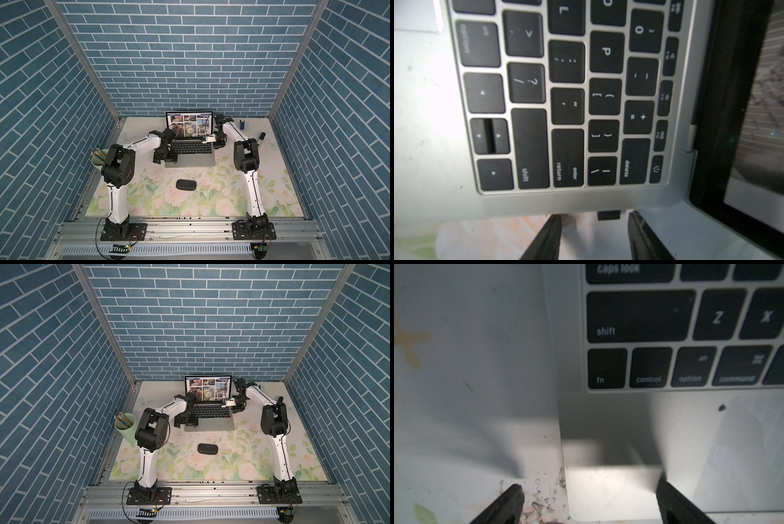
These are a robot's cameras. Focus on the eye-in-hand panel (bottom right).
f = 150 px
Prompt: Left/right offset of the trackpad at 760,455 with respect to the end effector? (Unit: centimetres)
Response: 9.8 cm to the right

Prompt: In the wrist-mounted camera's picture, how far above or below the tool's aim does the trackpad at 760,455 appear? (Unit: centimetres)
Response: 2.4 cm up

